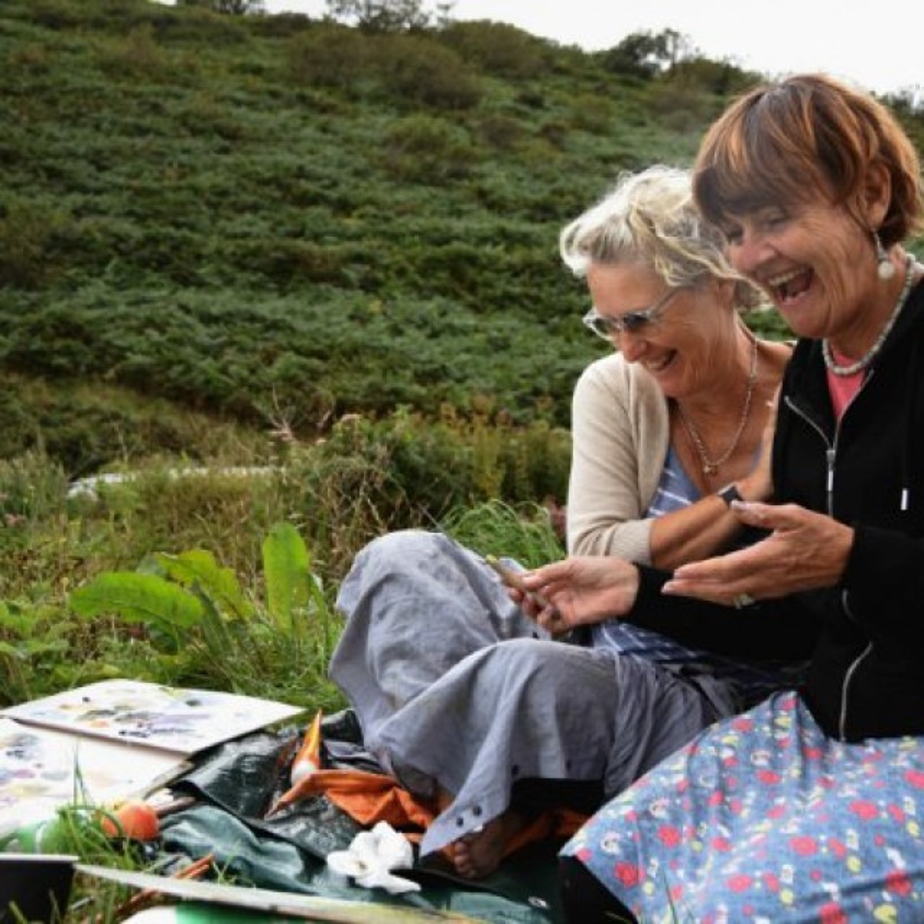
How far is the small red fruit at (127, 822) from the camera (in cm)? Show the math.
Endpoints: (100, 822), (159, 822)
Physical span ≈ 11.9 cm
Span in the image = 159 − 100 = 59 px
Focal length ≈ 1400 px
Distance = focal length × physical span / span in the image = 1400 × 11.9 / 59 = 282.4 cm
